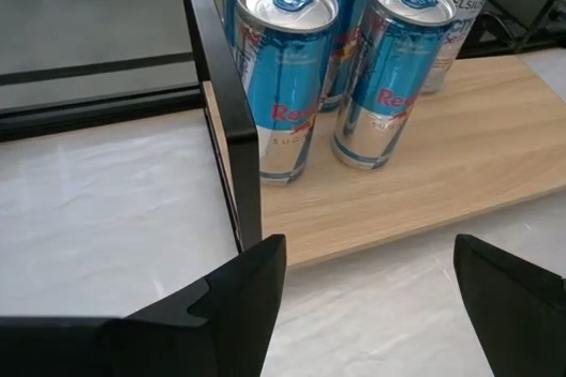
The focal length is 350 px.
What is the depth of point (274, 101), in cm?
19.1
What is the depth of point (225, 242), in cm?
28.2
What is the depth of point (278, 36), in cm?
16.1
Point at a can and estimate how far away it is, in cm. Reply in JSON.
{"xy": [467, 14], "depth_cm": 29.0}
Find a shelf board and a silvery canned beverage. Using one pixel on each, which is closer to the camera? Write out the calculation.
Shelf board: pixel (499, 147), depth ≈ 34.0 cm
Silvery canned beverage: pixel (405, 21), depth ≈ 18.6 cm
Compare the depths: 18.6 < 34.0
Closer to the camera: silvery canned beverage
